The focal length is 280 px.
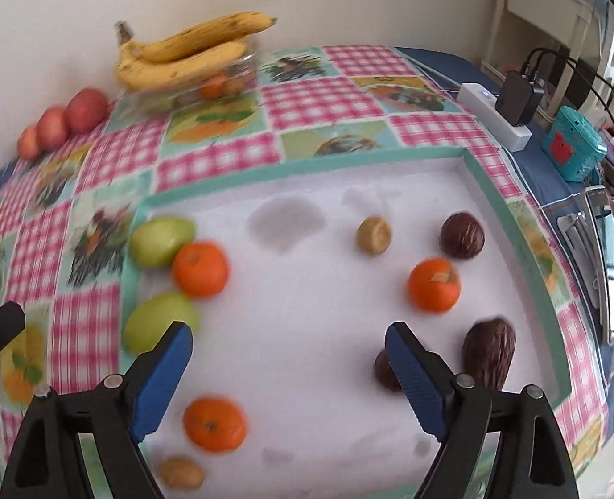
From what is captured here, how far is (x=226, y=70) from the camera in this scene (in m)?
0.251

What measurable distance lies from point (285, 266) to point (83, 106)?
1.322 feet

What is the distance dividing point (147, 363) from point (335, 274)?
134mm

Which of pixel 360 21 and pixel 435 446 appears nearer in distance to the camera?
pixel 435 446

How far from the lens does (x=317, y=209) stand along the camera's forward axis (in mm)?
211

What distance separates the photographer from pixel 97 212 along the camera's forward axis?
0.720 feet

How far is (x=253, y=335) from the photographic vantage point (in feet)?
0.543

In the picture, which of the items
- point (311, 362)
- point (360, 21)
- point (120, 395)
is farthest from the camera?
point (360, 21)

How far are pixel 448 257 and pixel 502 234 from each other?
0.060m

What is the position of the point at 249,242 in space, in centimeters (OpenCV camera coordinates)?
(-4.2, -0.5, 19.7)

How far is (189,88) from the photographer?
257 millimetres

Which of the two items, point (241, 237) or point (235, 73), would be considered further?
point (235, 73)

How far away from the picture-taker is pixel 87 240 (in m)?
0.205

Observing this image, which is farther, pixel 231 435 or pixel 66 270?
pixel 66 270

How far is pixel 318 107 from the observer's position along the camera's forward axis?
270 mm

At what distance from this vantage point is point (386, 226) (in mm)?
179

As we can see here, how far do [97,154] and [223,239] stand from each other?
0.244 metres

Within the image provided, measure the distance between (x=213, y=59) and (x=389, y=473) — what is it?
1.363 ft

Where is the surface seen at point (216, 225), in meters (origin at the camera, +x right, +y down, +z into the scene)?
(-0.070, -0.019, 0.205)

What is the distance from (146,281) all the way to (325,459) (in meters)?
0.173

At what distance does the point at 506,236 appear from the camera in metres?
0.183

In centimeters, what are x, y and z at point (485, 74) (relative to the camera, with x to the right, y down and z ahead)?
(37.1, -35.2, 38.1)

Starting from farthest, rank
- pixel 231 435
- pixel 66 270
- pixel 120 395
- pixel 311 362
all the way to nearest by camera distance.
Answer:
1. pixel 66 270
2. pixel 311 362
3. pixel 231 435
4. pixel 120 395
